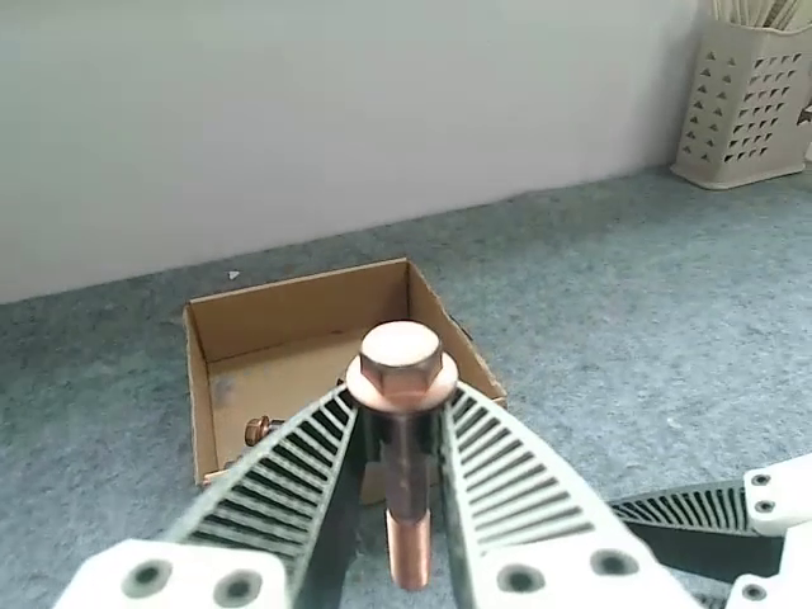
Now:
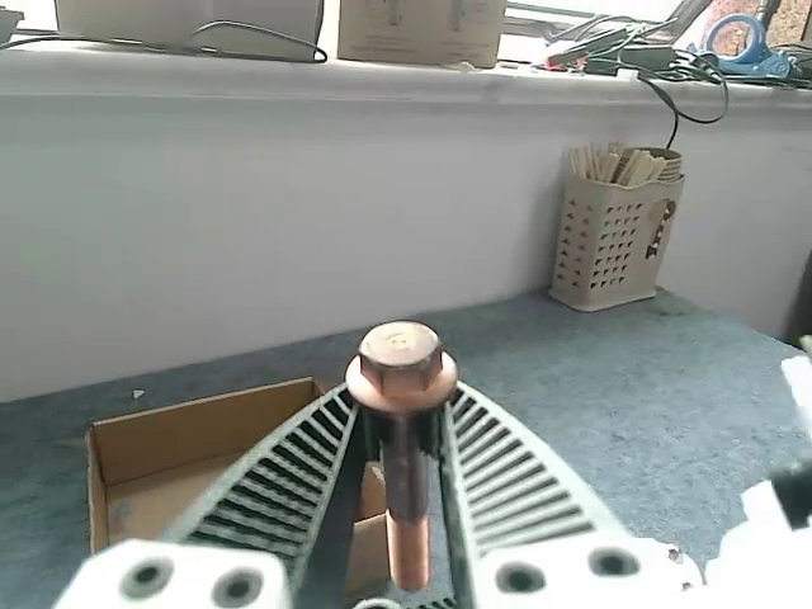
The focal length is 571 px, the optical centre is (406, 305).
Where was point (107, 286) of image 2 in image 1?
[197, 163]
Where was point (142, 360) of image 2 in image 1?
[238, 241]
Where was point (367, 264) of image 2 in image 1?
[465, 137]
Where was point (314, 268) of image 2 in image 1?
[407, 142]
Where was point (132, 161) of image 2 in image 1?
[211, 21]
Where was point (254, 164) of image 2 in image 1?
[340, 19]
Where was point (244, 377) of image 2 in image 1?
[337, 259]
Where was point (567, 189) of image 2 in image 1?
[705, 39]
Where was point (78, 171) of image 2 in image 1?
[157, 35]
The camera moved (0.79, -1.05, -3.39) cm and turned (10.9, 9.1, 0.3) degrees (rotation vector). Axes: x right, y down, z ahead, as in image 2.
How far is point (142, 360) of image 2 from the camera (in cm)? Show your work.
In image 1: (238, 241)
Lens distortion: small
Without the rotation = (238, 241) rotated by (-10.9, -9.1, -0.3) degrees = (134, 351)
Disparity in y = 351 − 360 = -9 px, too small to triangulate
Depth by eye ≈ 50.8 cm
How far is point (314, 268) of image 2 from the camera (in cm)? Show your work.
In image 1: (407, 142)
Lens distortion: small
Without the rotation = (407, 142) rotated by (-10.9, -9.1, -0.3) degrees = (316, 254)
Disparity in y = 254 − 268 = -14 px
Pixels from centre = 254 − 305 = -51 px
Depth = (focal length × move down − pixels from centre × move ahead) / disparity = (571 × (-1.05) − (-51) × (-3.39)) / (-14) = (-599.55 − 172.89) / (-14) = -772.44 / (-14) = 55.2 cm
